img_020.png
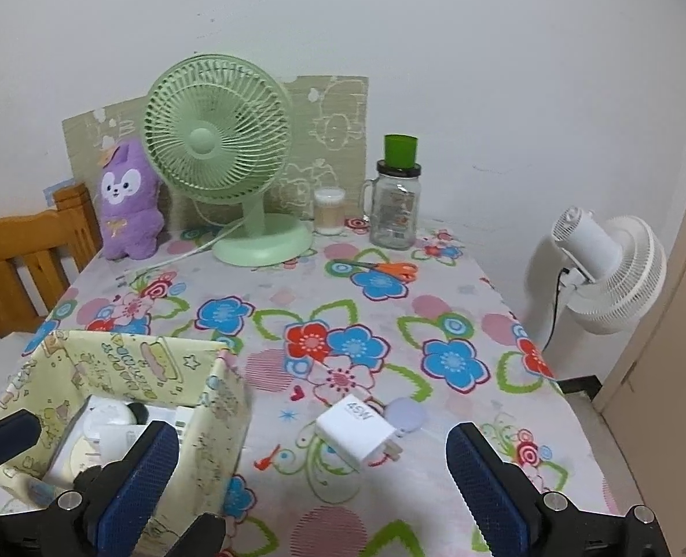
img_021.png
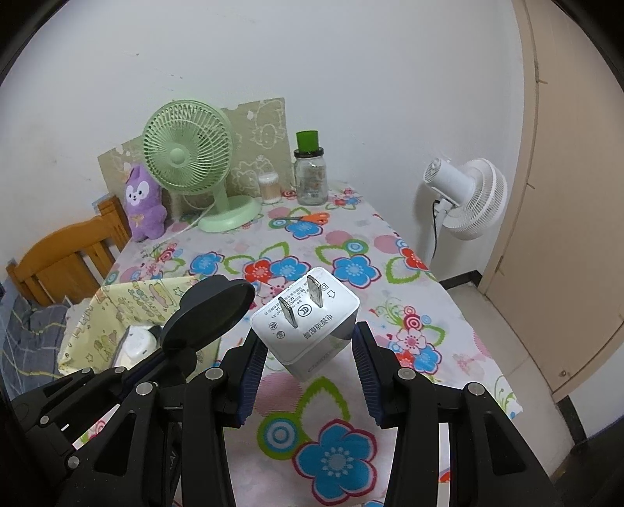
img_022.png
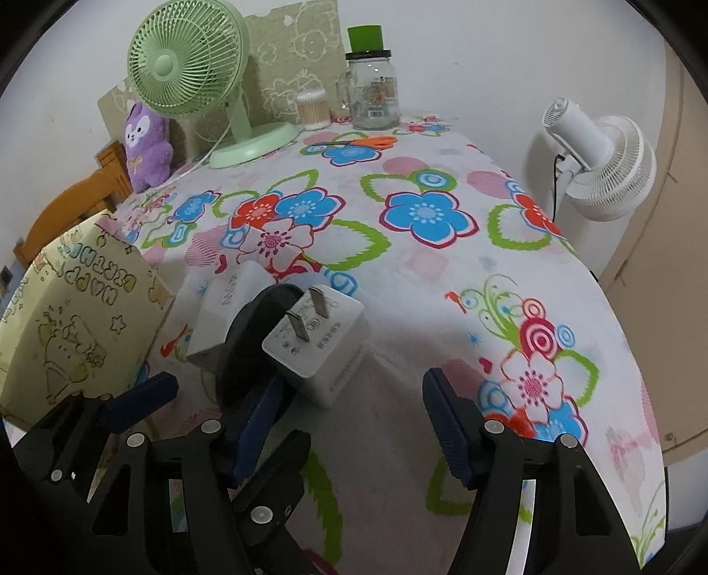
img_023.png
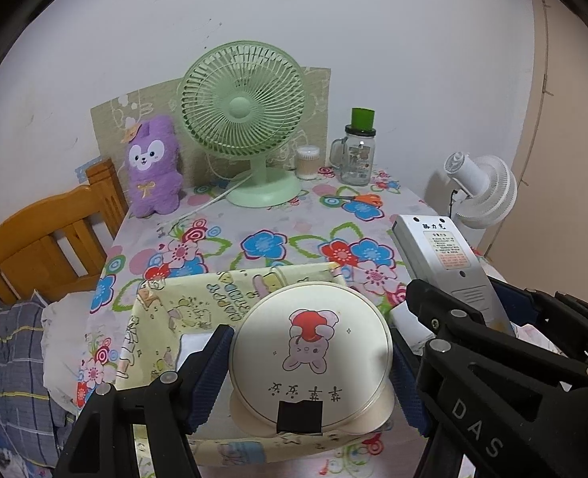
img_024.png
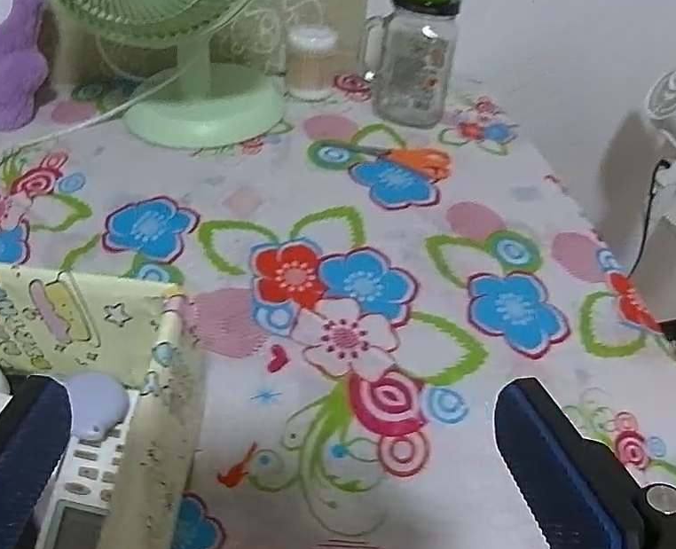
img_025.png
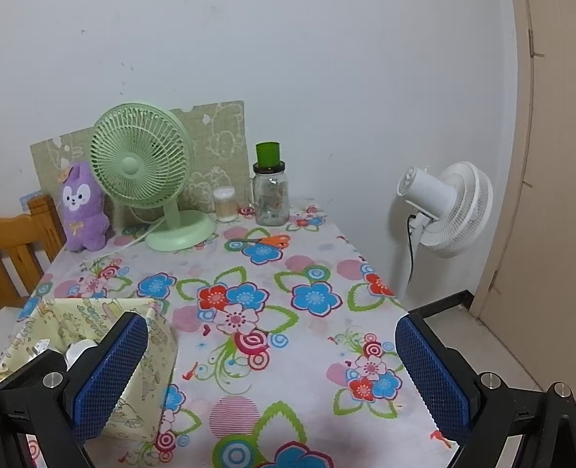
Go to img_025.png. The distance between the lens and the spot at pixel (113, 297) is 47.2 cm.
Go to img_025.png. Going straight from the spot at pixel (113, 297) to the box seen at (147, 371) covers 27.1 cm.
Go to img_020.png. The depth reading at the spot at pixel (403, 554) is 20.2 cm.
